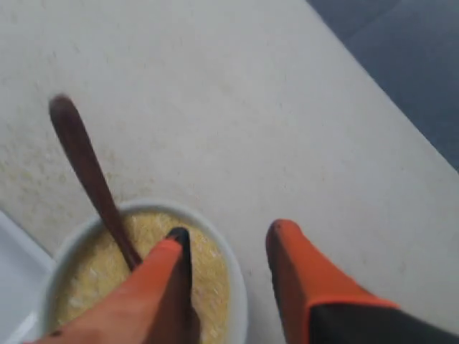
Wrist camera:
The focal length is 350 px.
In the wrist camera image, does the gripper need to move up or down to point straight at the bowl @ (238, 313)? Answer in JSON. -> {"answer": "down"}
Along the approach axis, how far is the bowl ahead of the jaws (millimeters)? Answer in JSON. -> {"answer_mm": 86}
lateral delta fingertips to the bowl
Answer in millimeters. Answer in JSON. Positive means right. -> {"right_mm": 6}
